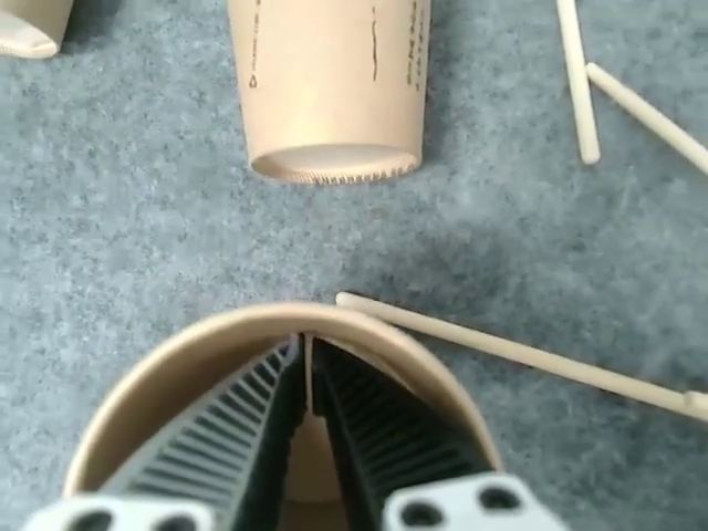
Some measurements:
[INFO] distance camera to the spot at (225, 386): 10 cm
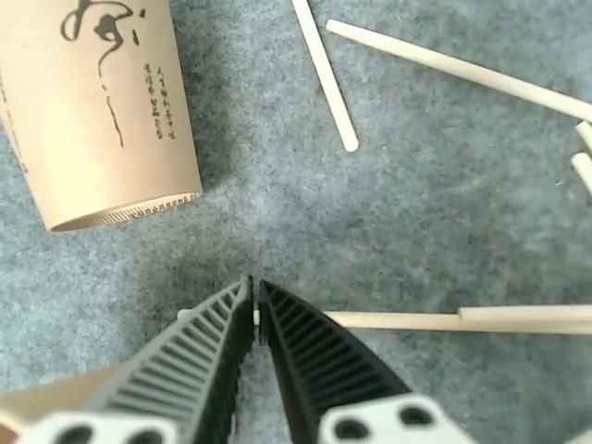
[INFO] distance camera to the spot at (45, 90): 11 cm
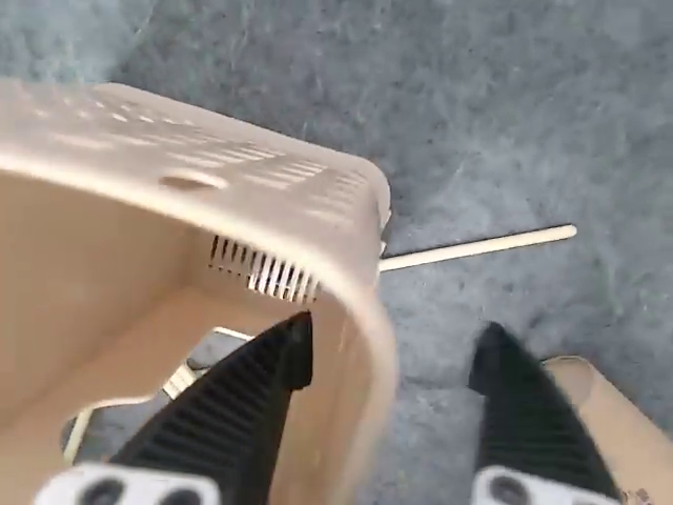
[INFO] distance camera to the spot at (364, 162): 22 cm
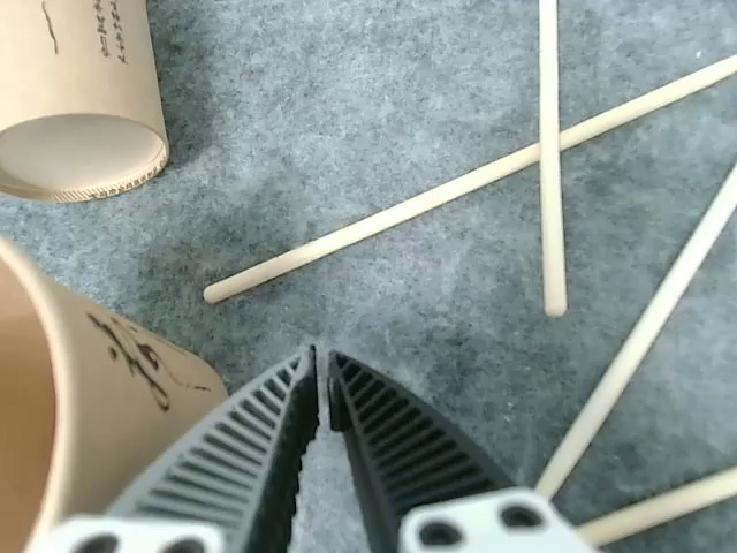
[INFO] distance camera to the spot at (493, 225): 15 cm
